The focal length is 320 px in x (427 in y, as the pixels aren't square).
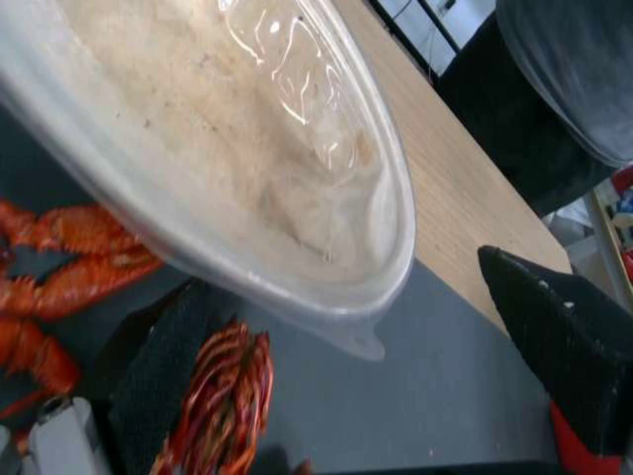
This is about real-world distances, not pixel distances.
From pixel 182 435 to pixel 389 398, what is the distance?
0.151 m

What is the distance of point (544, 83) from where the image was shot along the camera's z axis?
23.63 inches

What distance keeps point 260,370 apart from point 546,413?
0.393 meters

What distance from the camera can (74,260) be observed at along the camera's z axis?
123 millimetres

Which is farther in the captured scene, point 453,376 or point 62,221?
point 453,376

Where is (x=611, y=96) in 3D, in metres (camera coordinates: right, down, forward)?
(0.519, -0.191, 0.564)

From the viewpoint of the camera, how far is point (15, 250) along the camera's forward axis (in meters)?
0.114

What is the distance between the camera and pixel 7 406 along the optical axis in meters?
0.100

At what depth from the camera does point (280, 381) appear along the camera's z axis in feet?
0.586

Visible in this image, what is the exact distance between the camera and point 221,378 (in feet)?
0.457

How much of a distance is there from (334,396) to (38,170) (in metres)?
0.173

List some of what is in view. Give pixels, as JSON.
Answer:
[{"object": "shallow beige bowl", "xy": [218, 152]}]

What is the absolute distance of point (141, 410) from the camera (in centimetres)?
7.6

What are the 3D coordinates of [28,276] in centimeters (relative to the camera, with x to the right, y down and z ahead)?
(-10.5, 1.0, 11.3)

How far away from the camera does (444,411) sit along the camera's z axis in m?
0.262

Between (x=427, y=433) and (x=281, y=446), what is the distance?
129mm

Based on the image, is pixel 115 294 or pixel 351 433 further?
pixel 351 433

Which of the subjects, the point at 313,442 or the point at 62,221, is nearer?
the point at 62,221
